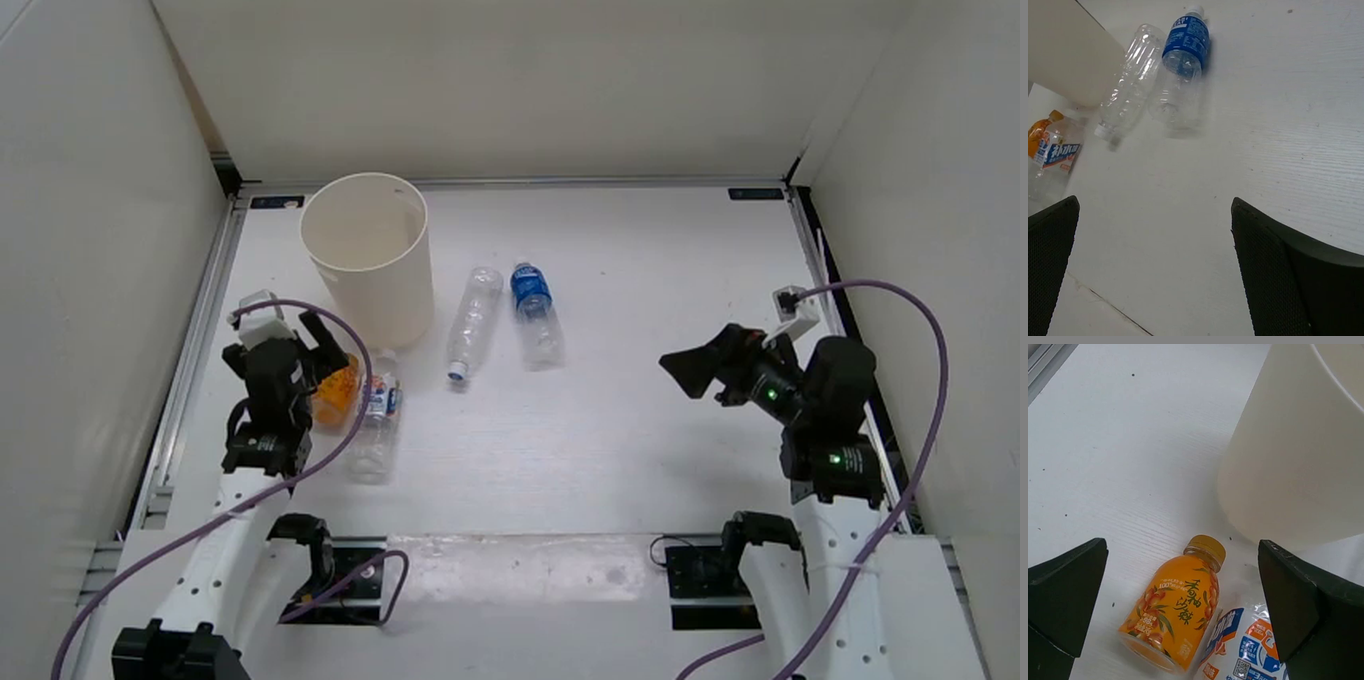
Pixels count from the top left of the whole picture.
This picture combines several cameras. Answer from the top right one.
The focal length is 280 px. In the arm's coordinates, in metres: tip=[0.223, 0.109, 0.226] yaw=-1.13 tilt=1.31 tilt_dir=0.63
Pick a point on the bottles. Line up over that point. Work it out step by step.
Bottles: pixel (1183, 66)
Going straight down, the gripper lands at: (1266, 241)
Offset right in the picture ~ -0.085 m
Offset up in the picture ~ 0.266 m
Picture right, in the arm's axes = (cos(yaw), sin(yaw)) = (cos(-1.13), sin(-1.13)) = (0.427, -0.904)
Picture up, in the arm's axes = (-sin(yaw), cos(yaw)) = (0.904, 0.427)
Move = offset right * picture right + offset up * picture up = -0.085 * (0.427, -0.904) + 0.266 * (0.904, 0.427) = (0.204, 0.190) m
Target = tip + move = (0.223, 0.109) + (0.204, 0.190) = (0.427, 0.299) m
Distance to move = sqrt(0.204**2 + 0.190**2) = 0.279 m
Already lined up (within 0.02 m)? 0.279 >= 0.02, so no
